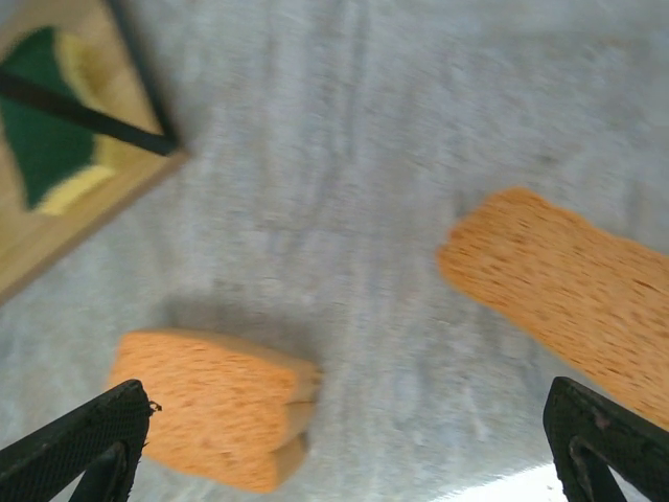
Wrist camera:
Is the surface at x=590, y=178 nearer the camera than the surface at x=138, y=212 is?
yes
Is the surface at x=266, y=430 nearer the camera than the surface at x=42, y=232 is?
yes
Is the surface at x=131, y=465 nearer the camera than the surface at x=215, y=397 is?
yes
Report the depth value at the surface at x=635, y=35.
That's 174mm.
